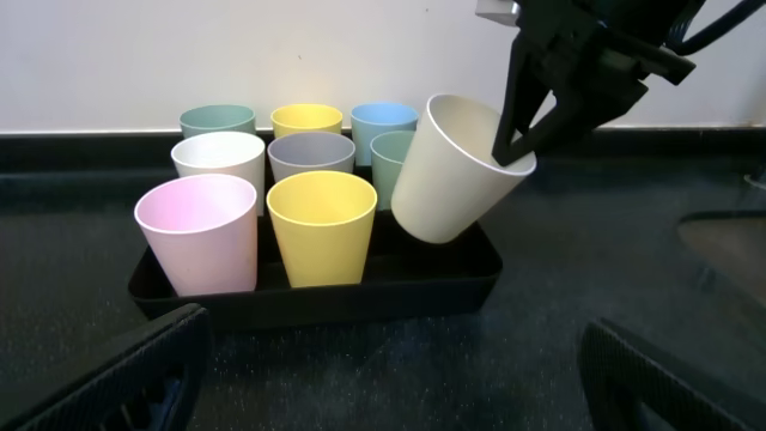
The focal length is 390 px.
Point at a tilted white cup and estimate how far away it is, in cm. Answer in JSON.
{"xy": [445, 180], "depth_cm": 21.2}
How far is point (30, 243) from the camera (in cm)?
35.0
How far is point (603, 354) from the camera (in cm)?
8.3
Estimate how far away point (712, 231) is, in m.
0.413
